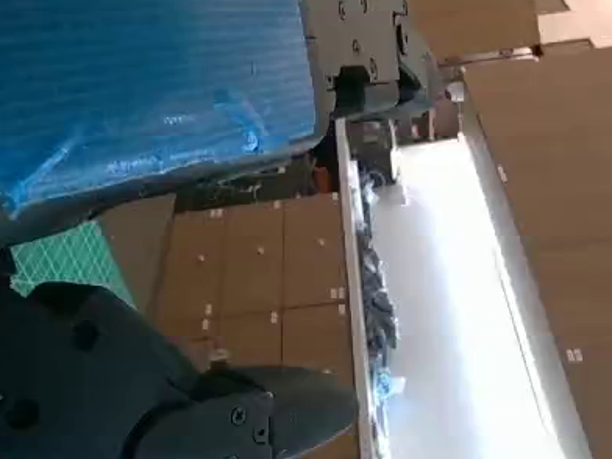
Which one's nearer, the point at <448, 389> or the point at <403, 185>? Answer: Closer: the point at <448, 389>
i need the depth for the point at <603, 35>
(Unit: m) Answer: Its depth is about 3.68 m.
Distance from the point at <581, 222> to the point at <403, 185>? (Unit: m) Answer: My estimate is 0.96 m.
